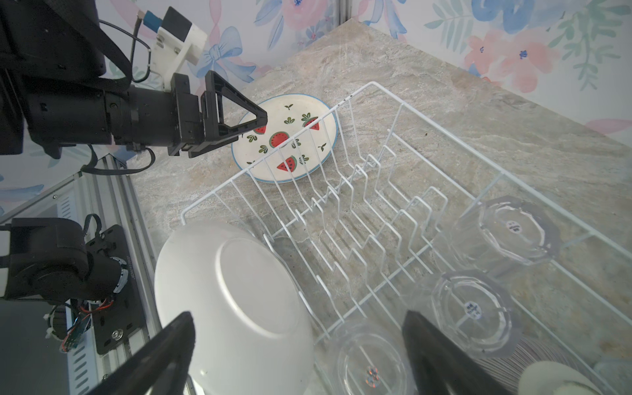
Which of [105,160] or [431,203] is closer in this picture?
[431,203]

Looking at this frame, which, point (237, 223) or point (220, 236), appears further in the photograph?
point (237, 223)

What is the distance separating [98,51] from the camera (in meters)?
0.18

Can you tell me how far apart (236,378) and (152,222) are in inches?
14.21

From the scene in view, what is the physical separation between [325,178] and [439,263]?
0.697 ft

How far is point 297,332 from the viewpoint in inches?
8.85

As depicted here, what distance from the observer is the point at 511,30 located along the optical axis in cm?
38.9

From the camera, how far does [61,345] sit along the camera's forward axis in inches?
12.66

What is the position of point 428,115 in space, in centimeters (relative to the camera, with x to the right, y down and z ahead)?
(25.6, -15.1, 43.5)

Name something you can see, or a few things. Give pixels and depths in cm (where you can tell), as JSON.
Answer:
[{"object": "watermelon plate", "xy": [283, 137]}, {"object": "white wire dish rack", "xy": [445, 132]}, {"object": "plain white plate", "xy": [232, 300], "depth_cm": 18.8}]

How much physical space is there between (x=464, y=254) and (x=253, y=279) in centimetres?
22.8

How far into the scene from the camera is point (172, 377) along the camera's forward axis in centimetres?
8.0

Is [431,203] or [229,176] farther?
[229,176]

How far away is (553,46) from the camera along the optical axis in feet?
1.18

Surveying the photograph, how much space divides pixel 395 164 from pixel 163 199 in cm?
44.8

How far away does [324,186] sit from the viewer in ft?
1.31

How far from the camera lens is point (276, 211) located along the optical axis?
384 mm

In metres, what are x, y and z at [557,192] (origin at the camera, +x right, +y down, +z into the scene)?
(0.386, -0.007, 0.330)
